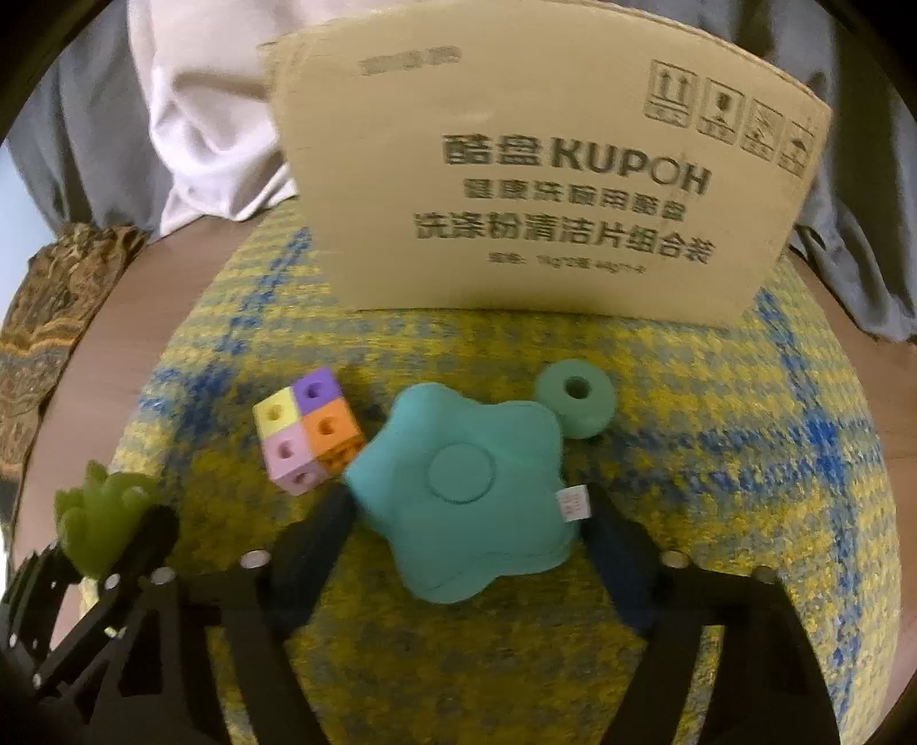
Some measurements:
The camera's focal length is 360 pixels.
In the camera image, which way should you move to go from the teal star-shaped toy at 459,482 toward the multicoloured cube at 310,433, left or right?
left

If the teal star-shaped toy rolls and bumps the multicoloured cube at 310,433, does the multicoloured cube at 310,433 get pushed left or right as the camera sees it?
left

